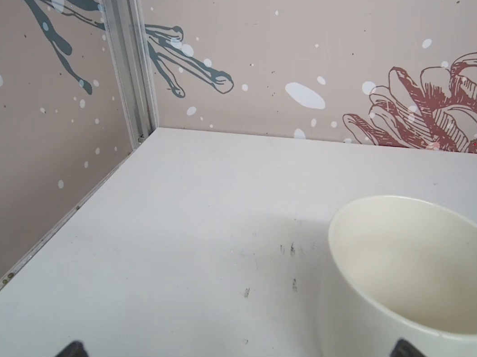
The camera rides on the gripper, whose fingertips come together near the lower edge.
Question: How far should I advance the hand so its fingertips are level with the white mug in mm? Roughly is fine.
Answer: 71 mm.

Question: how far sideways is the white mug from the tool tip
Report lengths in mm. Roughly is fine.
Answer: Right: 113 mm.

